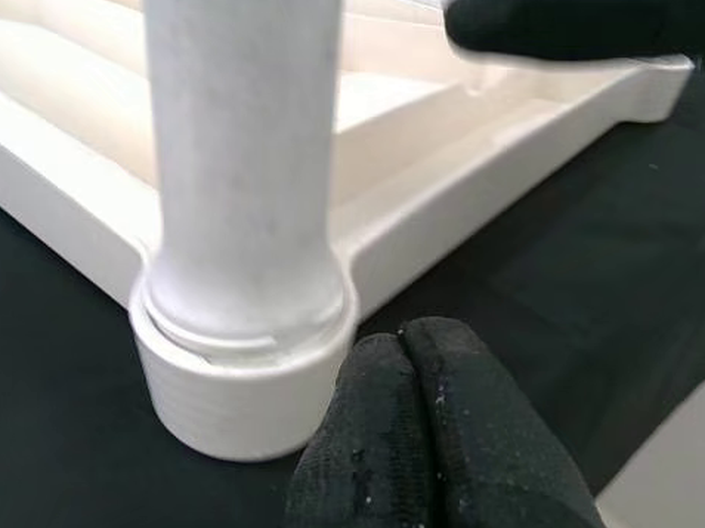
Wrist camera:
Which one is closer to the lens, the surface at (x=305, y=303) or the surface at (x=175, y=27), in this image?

The surface at (x=175, y=27).

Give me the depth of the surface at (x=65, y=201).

20.1 cm.

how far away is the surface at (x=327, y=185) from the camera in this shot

15.1 cm.

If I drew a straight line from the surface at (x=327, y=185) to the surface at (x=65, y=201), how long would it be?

10.2 cm.

